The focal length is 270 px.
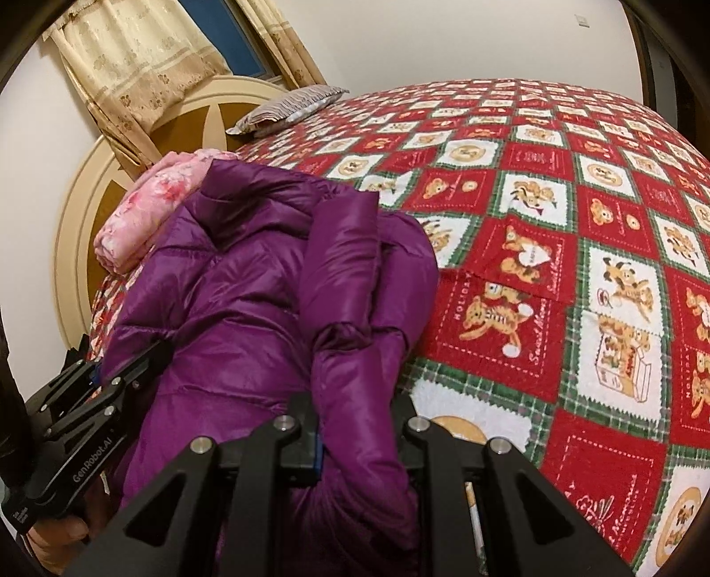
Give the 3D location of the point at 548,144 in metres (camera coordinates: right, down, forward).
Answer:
(0.280, -0.221, 0.253)

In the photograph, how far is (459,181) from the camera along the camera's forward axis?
0.268 m

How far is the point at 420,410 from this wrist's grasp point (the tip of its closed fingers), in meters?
0.047

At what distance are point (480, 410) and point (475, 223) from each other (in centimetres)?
16.4

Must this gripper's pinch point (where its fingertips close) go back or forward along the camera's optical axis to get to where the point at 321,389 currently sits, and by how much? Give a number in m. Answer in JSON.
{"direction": "back", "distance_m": 0.045}

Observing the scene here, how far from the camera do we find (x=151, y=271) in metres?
0.151

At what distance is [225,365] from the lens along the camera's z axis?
0.358 feet

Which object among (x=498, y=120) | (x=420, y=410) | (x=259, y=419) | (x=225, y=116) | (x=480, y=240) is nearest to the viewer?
(x=259, y=419)

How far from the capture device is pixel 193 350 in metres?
0.123

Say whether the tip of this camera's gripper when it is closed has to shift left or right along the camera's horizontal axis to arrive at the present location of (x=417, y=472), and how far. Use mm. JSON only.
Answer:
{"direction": "right", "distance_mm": 18}

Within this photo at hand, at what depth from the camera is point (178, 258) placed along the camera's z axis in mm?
158

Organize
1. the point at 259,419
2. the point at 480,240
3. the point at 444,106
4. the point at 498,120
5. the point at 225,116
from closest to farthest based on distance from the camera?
the point at 259,419 < the point at 480,240 < the point at 498,120 < the point at 444,106 < the point at 225,116

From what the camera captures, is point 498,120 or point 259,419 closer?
point 259,419

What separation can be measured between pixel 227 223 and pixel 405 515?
0.596ft

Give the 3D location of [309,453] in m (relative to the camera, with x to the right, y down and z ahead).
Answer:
(-0.010, 0.042, 0.067)

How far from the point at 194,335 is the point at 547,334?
205mm

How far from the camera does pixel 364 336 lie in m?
0.092

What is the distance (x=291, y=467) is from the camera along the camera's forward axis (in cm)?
6.3

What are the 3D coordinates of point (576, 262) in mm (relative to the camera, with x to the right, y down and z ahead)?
(174, -31, 151)

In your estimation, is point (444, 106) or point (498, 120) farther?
point (444, 106)

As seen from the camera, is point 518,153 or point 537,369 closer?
point 537,369

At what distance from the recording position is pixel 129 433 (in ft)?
0.314

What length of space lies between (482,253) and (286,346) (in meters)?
0.163

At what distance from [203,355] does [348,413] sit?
8.2 centimetres

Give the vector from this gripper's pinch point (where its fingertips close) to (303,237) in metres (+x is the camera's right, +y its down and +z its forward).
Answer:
(-0.026, -0.074, 0.023)

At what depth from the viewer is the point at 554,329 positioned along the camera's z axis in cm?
13.2

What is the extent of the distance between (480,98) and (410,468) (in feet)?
2.607
